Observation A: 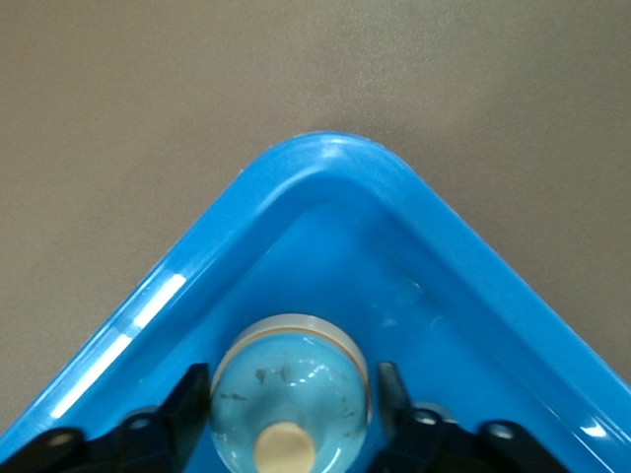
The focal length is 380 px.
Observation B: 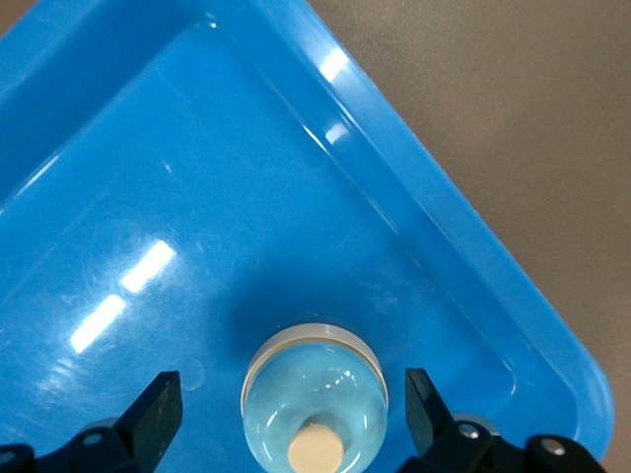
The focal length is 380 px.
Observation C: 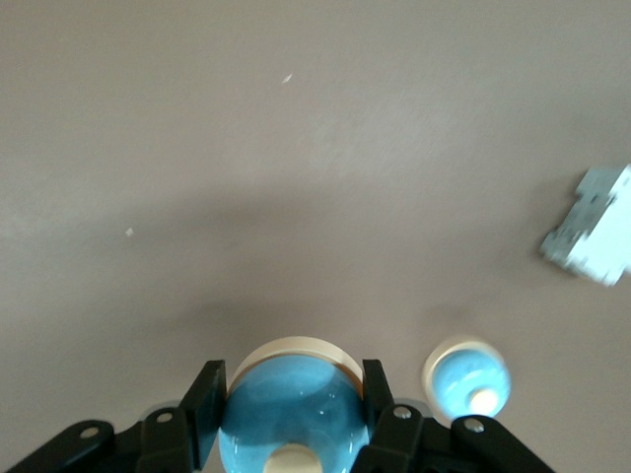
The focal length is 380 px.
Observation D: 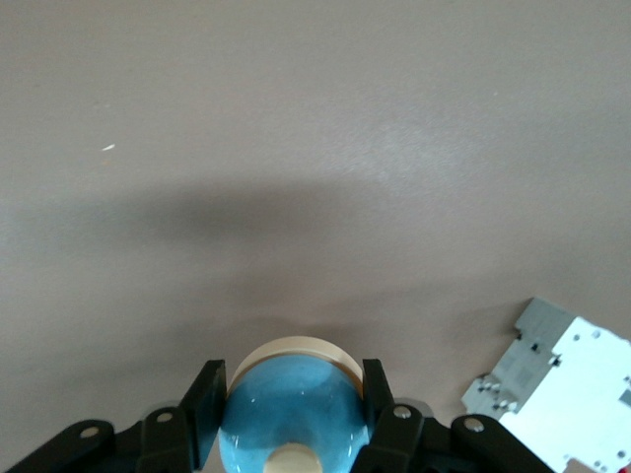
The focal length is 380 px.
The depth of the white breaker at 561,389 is 18.2 centimetres.
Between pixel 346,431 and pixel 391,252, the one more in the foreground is pixel 346,431.
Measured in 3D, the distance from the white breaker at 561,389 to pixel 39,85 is 30.0 centimetres.
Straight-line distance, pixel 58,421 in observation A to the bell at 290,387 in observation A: 8.3 centimetres.
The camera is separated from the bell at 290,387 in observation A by 12.5 centimetres.
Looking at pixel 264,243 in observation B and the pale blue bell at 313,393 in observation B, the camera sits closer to the pale blue bell at 313,393 in observation B.
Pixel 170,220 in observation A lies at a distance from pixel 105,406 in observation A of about 7.9 centimetres.
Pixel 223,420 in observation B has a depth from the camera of 18.0 centimetres.
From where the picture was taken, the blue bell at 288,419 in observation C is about 13.1 centimetres away.
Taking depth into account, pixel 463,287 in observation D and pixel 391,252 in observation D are 4.5 centimetres apart.
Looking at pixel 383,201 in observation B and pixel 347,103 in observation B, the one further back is pixel 383,201 in observation B.
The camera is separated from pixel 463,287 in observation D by 21.0 centimetres.
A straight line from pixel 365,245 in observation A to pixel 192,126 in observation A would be 8.6 centimetres long.
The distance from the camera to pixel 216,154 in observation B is 16.3 centimetres.
